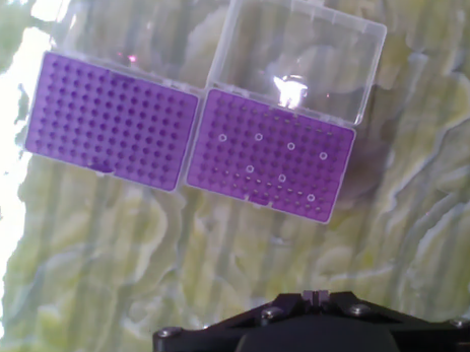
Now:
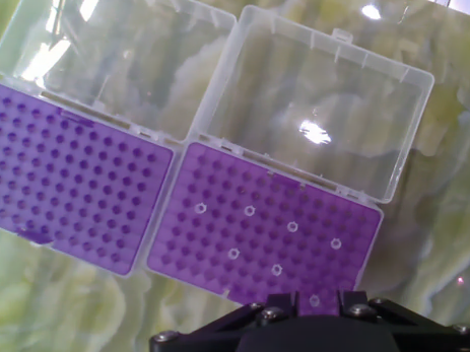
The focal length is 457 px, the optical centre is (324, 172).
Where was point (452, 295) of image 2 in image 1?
[411, 192]
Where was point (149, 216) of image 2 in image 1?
[185, 146]
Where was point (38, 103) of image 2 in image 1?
[91, 68]
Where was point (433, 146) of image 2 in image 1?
[391, 81]
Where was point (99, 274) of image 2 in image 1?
[145, 198]
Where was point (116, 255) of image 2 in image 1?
[163, 176]
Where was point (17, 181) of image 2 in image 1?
[82, 127]
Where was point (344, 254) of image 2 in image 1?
[329, 163]
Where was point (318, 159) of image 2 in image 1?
[305, 96]
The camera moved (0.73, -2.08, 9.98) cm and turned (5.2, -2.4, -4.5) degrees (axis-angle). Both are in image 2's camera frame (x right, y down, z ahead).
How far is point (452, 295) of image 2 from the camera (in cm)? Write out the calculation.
Same point in image 1: (411, 192)
Lens distortion: small
With the camera's turn undone = (411, 192) rotated by (-5.2, 2.4, 4.5) degrees = (428, 242)
Disparity in y = 242 − 295 = -53 px
Pixels from centre = 242 − 172 = 70 px
Depth = (focal length × move down − pixels from centre × move ahead) / disparity = (457 × (-2.08) − 70 × 9.98) / (-53) = (-950.56 − 698.6) / (-53) = -1649.16 / (-53) = 31.1 cm
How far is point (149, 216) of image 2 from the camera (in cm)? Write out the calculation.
Same point in image 1: (185, 146)
Lens distortion: small
With the camera's turn undone = (185, 146) rotated by (-5.2, 2.4, 4.5) degrees = (207, 178)
Disparity in x = 207 − 149 = 58 px
Pixels from centre = 207 − 324 = -117 px
Depth = (focal length × move right − pixels from centre × move ahead) / disparity = (457 × 0.73 − (-117) × 9.98) / 58 = (333.61 − (-1167.66)) / 58 = 1501.27 / 58 = 25.9 cm
